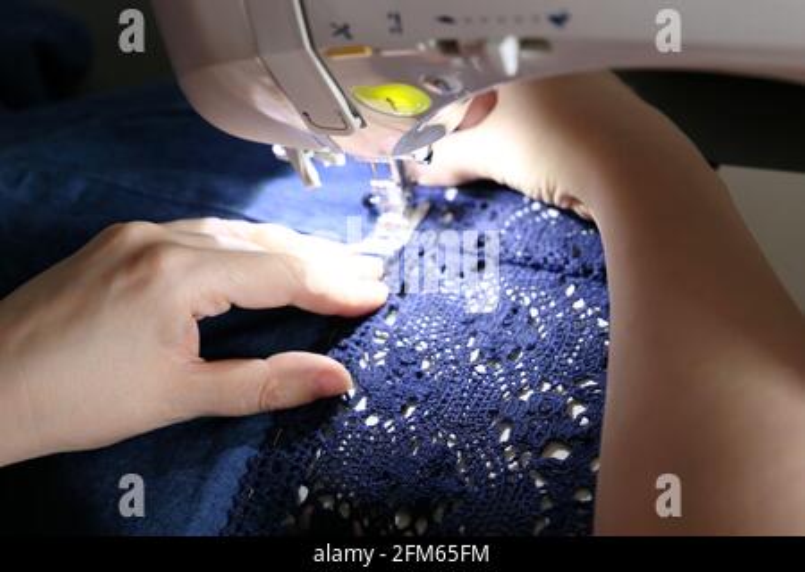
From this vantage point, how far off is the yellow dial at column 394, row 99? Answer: 21.6in
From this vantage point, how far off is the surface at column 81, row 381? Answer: 23.0in
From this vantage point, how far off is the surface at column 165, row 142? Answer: 29.9in
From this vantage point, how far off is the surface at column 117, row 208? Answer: 28.1in
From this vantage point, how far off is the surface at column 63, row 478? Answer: 24.1in
